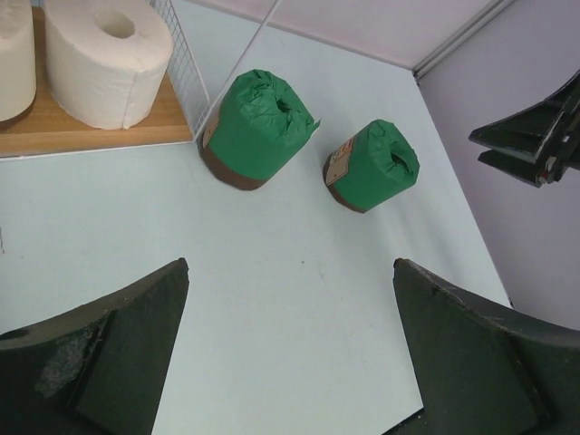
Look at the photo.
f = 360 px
How far in front of the tool tip does the green roll near (x=375, y=165) sit along the approach axis, ignoring sideways offset (centimeters)? Number only.
30.1
Is the green roll near (x=375, y=165) sitting left or right of the fingertips?
right
